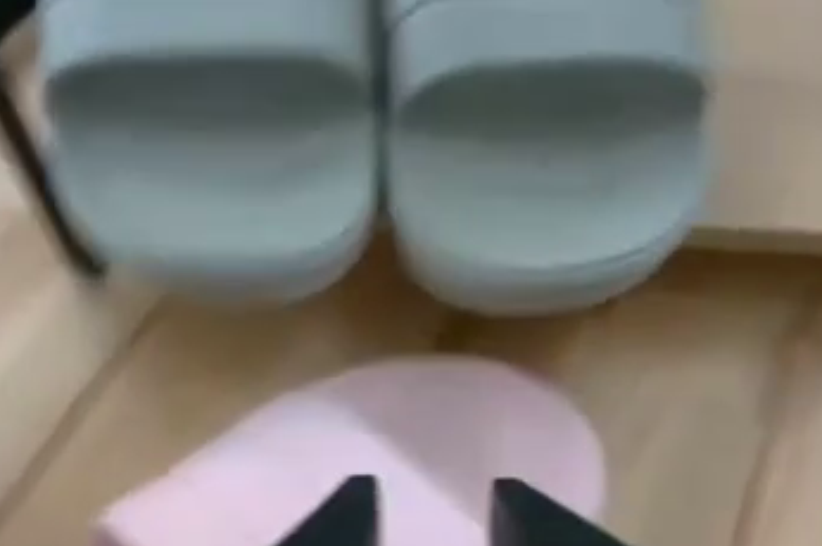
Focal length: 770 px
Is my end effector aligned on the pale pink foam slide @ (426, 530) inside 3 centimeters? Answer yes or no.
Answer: No.
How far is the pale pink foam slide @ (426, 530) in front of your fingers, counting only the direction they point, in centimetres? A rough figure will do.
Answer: 7 centimeters.
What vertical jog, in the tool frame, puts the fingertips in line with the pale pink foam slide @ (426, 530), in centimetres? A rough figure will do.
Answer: Down: 5 centimeters.
